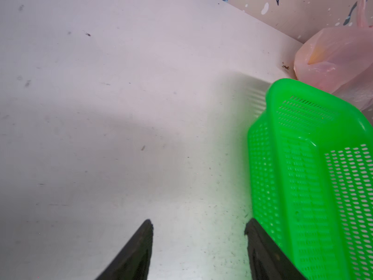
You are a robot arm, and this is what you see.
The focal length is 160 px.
What distance is the fruit located at (316, 57) from the camera at in cm?
Answer: 34.6
Distance from camera: which is greater, the surface at (367, 30) or the surface at (296, 94)?
Answer: surface at (367, 30)
Which is nearer to us in this shot, the surface at (48, 240) or the surface at (213, 77)?
Answer: surface at (48, 240)
How far away from the viewer does the surface at (126, 59) sit in cm?
Answer: 26.9
Determine the distance from the surface at (248, 152) to the fruit located at (316, 57). Use cm.
Answer: 29.2
Judging from the image, how far is the surface at (296, 94) from the surface at (126, 59) in cm?
Answer: 28.8
In this picture, how far from the camera is the surface at (339, 162) in cm?
Answer: 30.3
